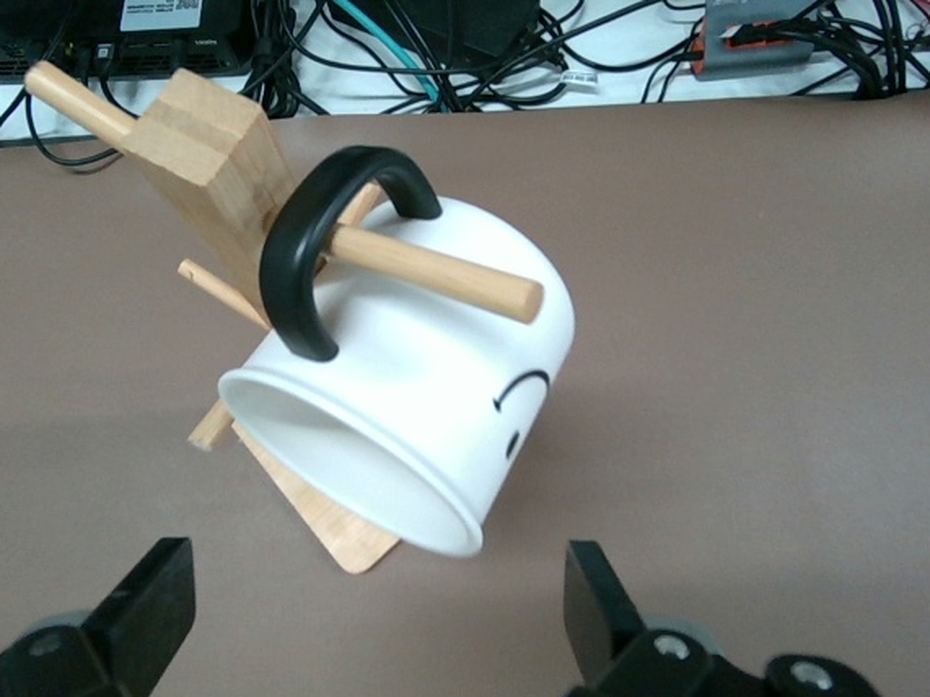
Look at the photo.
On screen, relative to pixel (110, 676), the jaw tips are higher.
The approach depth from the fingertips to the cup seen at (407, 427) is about 1 cm.
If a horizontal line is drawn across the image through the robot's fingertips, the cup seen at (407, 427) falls above it.
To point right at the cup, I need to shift 1 cm to the right and 4 cm up.
